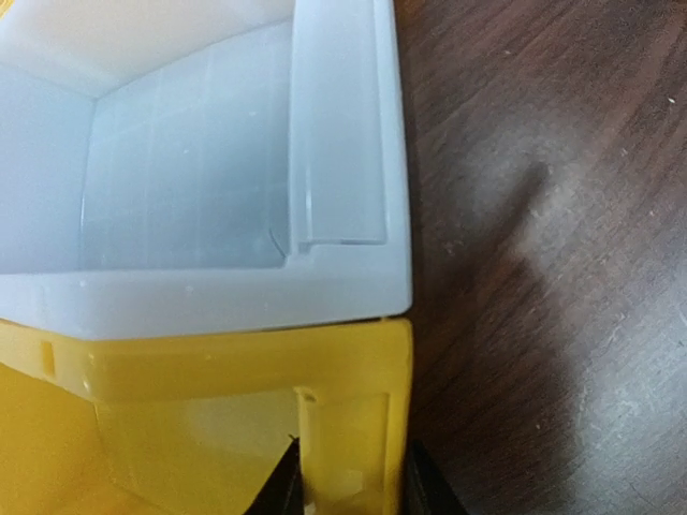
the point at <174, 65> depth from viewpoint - 14.4 cm
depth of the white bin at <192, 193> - 13.5 cm
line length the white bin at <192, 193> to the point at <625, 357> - 16.1 cm
